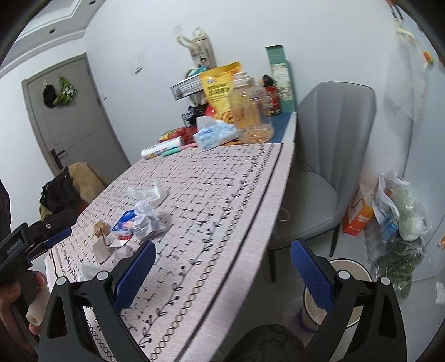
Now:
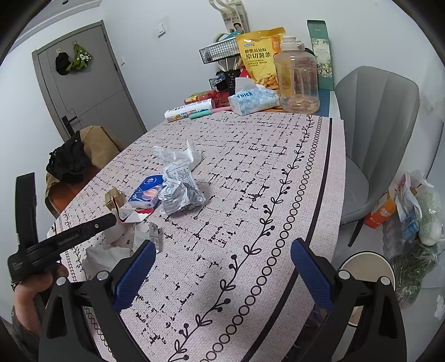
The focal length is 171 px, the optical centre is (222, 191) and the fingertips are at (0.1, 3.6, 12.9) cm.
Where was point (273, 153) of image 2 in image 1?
[222, 185]
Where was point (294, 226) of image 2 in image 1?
[228, 243]
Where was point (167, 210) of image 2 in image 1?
[138, 236]
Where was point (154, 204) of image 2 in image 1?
[131, 232]
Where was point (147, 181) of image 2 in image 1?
[125, 214]
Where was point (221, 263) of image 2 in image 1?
[174, 272]
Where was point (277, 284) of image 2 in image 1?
[211, 285]
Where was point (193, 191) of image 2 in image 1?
[155, 221]
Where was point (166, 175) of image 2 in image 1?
[135, 210]
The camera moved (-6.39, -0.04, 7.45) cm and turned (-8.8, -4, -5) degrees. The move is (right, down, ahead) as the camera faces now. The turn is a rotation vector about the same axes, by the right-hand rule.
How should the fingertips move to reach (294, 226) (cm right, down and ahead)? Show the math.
Same point in image 1: (228, 243)
Lens distortion: too large to triangulate
Depth ≈ 18.7 cm
Right of the camera ≈ 8.5 cm
Down from the camera ≈ 4.2 cm
Offset = (right, down, depth) - fingertips = (8.5, 4.2, 18.7) - (0.1, 3.6, 12.9) = (8.4, 0.6, 5.8) cm
Between the fingers? no
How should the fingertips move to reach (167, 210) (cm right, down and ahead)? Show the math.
Same point in image 1: (138, 236)
Lens distortion: too large to triangulate
Depth ≈ 22.3 cm
Right of the camera ≈ -7.5 cm
Down from the camera ≈ 2.6 cm
Offset = (right, down, depth) - fingertips = (-7.5, 2.6, 22.3) - (0.1, 3.6, 12.9) = (-7.6, -1.0, 9.4) cm
Between the fingers? no
